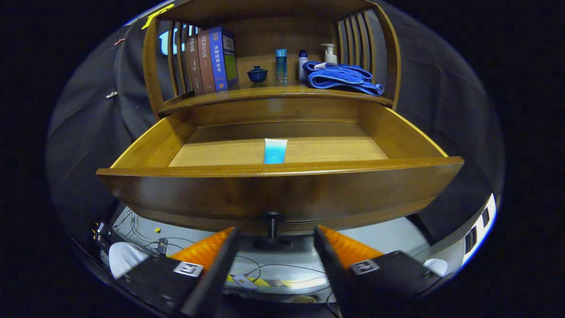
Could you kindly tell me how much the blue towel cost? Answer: I'm afraid I can't tell the towel's price from the photo.
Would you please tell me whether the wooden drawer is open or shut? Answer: The wooden drawer is open.
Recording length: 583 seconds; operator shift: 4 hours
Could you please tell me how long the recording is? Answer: The recording is 583 seconds long.
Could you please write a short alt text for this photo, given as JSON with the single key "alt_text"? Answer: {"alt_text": "Wide-angle view of a wooden piece of furniture with books and other items on a shelf, seen above two orange-tipped gripper fingers."}
Camera-to-cup at (257, 74) range, in cm? Answer: 44.6cm
